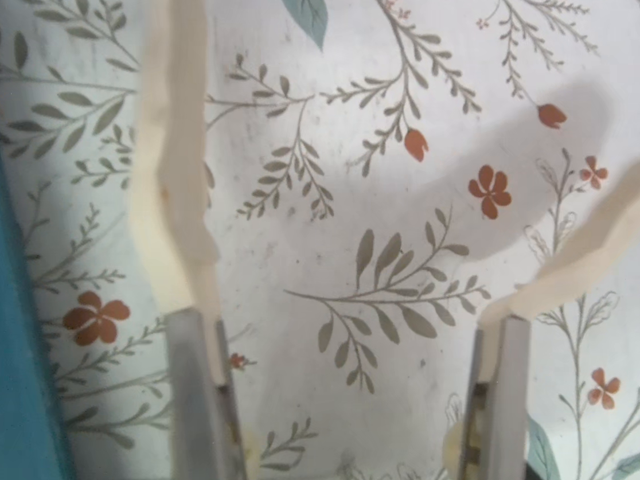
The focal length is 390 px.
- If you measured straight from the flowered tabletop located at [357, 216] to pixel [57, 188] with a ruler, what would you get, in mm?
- Roughly 84 millimeters.
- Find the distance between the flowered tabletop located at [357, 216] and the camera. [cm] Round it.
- Maybe 12 centimeters.
